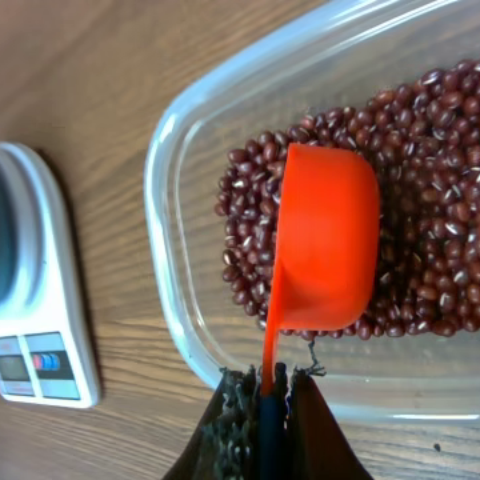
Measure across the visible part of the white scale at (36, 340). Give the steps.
True span ≈ 21.6 cm
Edges: (0, 143), (49, 405)
Apparent span = √((49 − 0)² + (405 − 143)²) = 267 px
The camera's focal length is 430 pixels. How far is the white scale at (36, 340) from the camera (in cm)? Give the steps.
Depth = focal length × true span / apparent span = 430 × 21.6 / 267 = 34.8 cm
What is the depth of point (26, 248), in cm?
31.1
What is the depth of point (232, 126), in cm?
23.9
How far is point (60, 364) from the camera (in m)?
0.329
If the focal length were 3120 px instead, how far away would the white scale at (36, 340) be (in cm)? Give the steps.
Depth = focal length × true span / apparent span = 3120 × 21.6 / 267 = 252.4 cm
